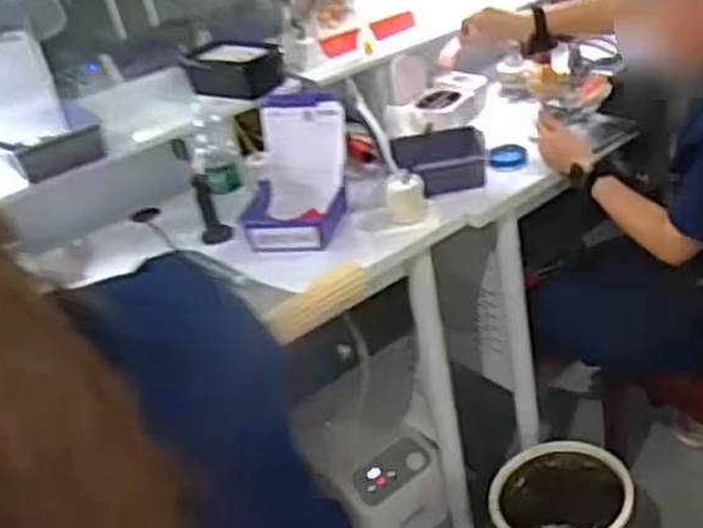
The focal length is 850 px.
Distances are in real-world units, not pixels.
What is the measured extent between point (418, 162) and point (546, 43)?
1.367 ft

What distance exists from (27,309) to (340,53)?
117.1cm

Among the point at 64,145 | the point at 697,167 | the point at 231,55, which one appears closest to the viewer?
the point at 697,167

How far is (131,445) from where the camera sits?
0.836 meters

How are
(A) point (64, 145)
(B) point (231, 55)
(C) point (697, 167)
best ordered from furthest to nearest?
1. (B) point (231, 55)
2. (A) point (64, 145)
3. (C) point (697, 167)

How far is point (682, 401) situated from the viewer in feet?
5.465

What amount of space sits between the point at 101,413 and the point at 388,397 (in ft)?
3.203

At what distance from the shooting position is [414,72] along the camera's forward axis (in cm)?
190.4

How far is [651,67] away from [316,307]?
889mm

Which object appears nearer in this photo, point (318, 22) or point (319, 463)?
point (319, 463)

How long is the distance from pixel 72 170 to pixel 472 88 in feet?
2.802

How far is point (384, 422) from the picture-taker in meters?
1.755

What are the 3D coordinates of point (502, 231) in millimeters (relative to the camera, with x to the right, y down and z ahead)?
(291, -63, 1613)

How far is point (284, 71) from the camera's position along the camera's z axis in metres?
1.805

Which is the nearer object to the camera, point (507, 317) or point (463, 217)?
point (463, 217)

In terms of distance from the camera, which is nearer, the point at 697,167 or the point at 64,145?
the point at 697,167

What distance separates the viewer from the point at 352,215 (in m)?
1.669

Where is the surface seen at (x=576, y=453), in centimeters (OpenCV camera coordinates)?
(46.8, 39.6, 171.3)

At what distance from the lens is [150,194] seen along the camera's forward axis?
5.589ft

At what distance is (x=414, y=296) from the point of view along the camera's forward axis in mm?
1574

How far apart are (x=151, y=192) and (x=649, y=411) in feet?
4.482

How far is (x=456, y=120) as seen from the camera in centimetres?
180.0

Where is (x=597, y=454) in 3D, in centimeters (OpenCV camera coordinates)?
(51.0, 39.7, 169.8)
